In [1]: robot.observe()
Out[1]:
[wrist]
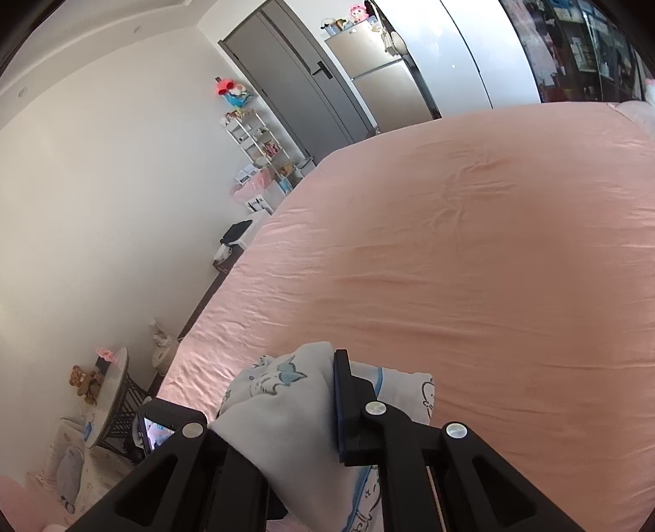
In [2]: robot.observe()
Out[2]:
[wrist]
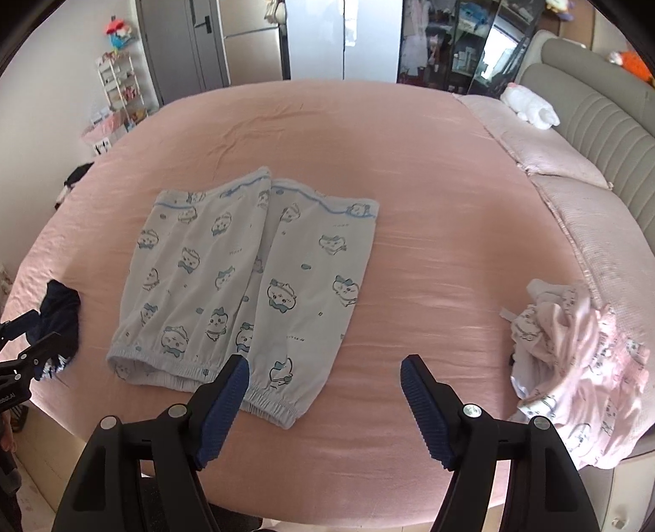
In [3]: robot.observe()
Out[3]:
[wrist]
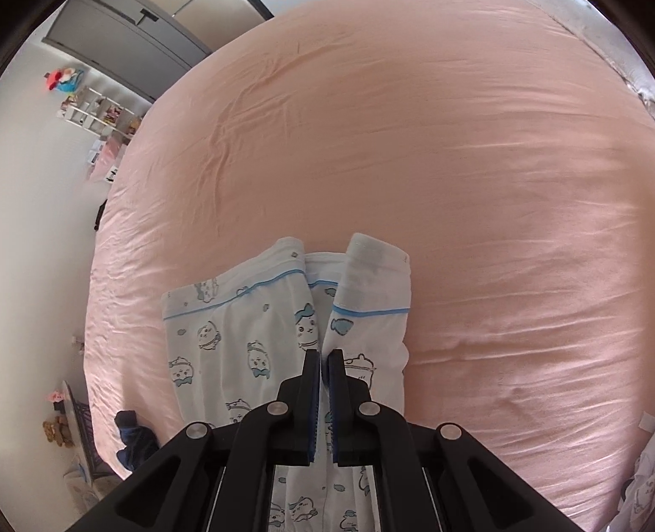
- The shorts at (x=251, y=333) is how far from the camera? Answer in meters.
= 0.24
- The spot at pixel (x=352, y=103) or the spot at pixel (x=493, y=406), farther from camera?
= spot at pixel (x=352, y=103)
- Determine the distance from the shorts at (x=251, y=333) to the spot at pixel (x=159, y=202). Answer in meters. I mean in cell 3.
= 0.41
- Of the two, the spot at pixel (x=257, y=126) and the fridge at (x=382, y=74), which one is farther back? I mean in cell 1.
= spot at pixel (x=257, y=126)
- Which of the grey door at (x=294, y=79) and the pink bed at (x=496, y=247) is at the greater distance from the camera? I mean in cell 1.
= grey door
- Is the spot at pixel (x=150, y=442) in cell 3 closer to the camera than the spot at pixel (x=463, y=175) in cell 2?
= yep
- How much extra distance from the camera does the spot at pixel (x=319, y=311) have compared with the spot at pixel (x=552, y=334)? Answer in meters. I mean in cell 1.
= 0.26
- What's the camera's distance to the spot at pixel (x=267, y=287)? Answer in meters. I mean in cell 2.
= 0.31
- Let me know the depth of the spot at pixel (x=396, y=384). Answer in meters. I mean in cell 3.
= 0.17
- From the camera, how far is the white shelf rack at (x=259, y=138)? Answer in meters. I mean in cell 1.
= 2.20
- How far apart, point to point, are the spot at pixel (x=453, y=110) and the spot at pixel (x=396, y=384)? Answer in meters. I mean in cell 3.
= 0.26
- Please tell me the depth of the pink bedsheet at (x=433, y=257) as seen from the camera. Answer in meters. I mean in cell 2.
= 0.35
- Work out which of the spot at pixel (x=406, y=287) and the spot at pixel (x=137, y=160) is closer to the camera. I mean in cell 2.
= spot at pixel (x=406, y=287)
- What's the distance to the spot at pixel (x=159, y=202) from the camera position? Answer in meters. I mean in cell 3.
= 0.46
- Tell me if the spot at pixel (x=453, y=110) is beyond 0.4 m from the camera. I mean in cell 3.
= nope
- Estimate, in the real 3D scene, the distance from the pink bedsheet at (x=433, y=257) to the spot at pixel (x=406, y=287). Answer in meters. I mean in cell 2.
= 0.07
